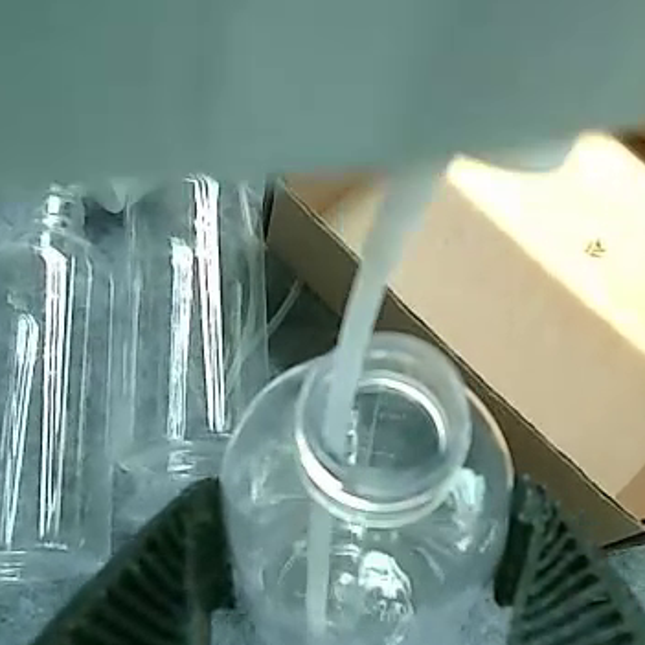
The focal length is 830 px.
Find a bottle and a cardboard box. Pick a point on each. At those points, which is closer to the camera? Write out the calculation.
Bottle: at (24, 487), depth ≈ 23.3 cm
Cardboard box: at (627, 298), depth ≈ 30.0 cm
Comparison: 23.3 < 30.0
Closer: bottle
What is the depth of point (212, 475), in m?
0.24
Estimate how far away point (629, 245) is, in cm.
31.0
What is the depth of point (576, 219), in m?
0.31
